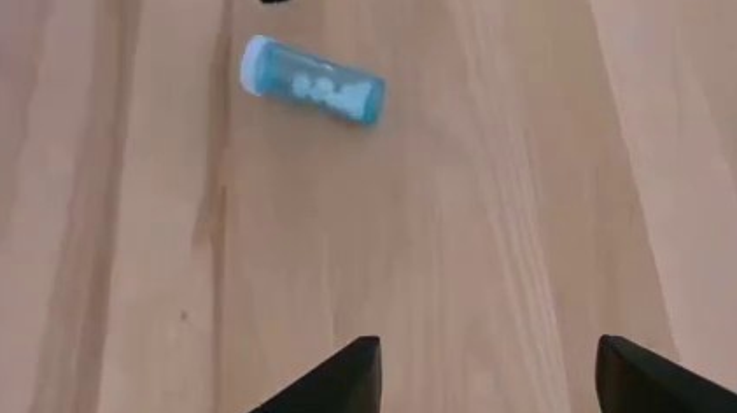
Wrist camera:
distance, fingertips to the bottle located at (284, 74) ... 20.1 centimetres
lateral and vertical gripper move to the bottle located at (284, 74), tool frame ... left 7.9 centimetres; up 4.4 centimetres
